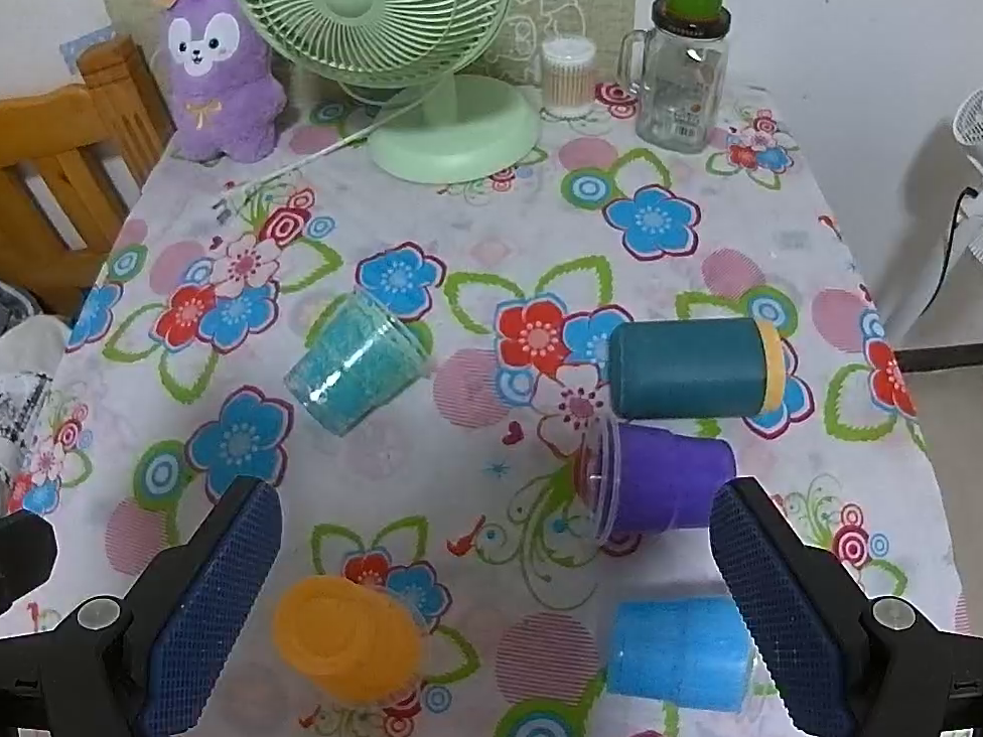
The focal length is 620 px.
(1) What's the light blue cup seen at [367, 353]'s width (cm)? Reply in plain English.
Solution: Measured across, the light blue cup seen at [367, 353] comes to 8.1cm.
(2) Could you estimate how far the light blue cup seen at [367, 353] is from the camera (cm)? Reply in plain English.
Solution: The camera sees the light blue cup seen at [367, 353] at a depth of 38.0cm.
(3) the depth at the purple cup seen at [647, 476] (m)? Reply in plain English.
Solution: The purple cup seen at [647, 476] has a depth from the camera of 0.312m.
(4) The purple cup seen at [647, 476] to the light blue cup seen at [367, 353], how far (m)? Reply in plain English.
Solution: A straight line from the purple cup seen at [647, 476] to the light blue cup seen at [367, 353] would be 0.184m long.
